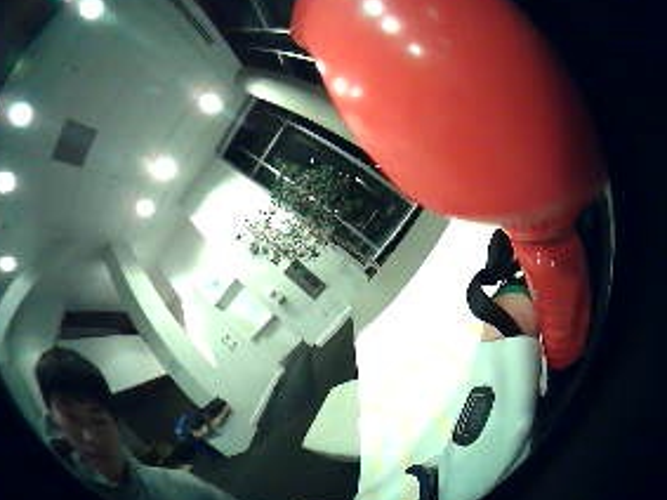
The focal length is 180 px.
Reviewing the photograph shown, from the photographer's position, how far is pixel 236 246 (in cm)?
287.1

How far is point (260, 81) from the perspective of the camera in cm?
192.1

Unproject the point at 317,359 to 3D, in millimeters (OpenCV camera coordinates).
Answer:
(-184, 1555, 2365)

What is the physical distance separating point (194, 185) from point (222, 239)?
4.676 feet

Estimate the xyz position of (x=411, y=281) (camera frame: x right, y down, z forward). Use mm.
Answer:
(272, 112, 621)

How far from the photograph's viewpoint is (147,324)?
1776mm

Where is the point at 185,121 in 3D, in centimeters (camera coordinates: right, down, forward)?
(-233.5, -209.5, 187.7)

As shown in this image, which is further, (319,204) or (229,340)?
(229,340)

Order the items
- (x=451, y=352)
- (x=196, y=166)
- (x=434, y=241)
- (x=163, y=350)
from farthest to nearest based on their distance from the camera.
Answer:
1. (x=196, y=166)
2. (x=163, y=350)
3. (x=434, y=241)
4. (x=451, y=352)

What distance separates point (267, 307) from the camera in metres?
2.880

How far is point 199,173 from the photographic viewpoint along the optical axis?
290.7cm

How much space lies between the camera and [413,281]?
1.990ft

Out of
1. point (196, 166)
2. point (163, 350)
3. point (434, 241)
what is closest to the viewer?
point (434, 241)

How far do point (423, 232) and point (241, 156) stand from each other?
11.965ft

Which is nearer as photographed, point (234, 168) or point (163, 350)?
point (163, 350)

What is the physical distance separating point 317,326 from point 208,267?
231.8cm

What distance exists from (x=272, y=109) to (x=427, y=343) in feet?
13.639

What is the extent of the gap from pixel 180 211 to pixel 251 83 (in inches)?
118.24

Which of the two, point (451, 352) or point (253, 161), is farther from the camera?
point (253, 161)

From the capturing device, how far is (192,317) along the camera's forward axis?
9.548 ft

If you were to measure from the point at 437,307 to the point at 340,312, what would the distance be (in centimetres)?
258.5

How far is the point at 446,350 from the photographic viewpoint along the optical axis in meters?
0.285

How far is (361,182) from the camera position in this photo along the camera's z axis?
314.8 cm
